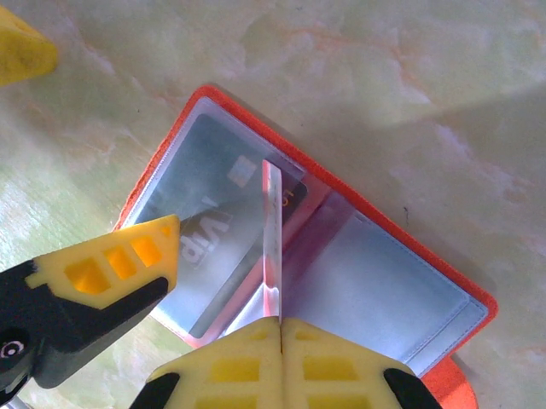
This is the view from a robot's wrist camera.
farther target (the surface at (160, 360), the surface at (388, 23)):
surface at (160, 360)
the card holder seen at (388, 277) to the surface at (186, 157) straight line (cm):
9.4
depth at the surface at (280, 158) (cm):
13.3
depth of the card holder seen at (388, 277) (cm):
12.9
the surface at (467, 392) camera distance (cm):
13.7
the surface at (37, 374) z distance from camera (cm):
9.1
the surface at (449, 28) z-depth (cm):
11.8
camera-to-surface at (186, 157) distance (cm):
13.8
